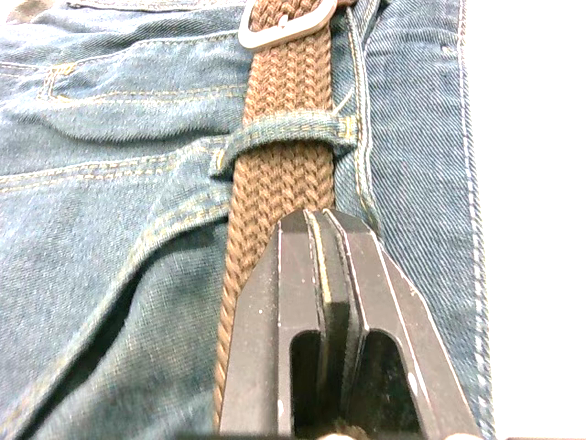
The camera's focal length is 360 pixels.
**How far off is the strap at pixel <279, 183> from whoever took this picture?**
Roughly 10.0 cm.

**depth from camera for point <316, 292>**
Roughly 6.2 cm.

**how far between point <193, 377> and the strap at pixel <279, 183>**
Roughly 5.3 cm.

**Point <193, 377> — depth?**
Roughly 8.4 cm.

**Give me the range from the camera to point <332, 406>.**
Roughly 6.4 cm.

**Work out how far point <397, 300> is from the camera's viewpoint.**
Roughly 6.0 cm.

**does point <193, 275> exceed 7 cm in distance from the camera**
Yes.

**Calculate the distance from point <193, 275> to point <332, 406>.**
Roughly 5.4 cm.

